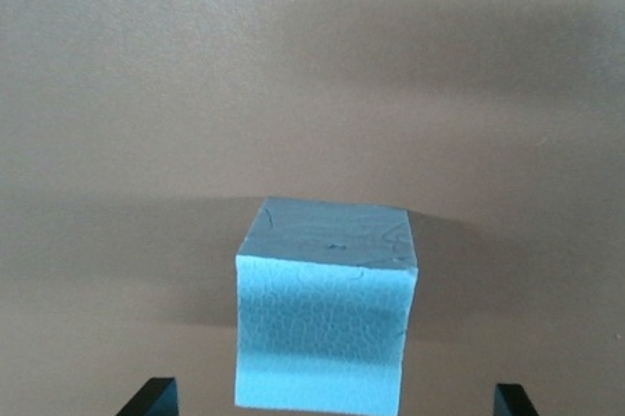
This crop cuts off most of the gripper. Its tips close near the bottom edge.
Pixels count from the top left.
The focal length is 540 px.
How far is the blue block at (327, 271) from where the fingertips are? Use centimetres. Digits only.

4.4

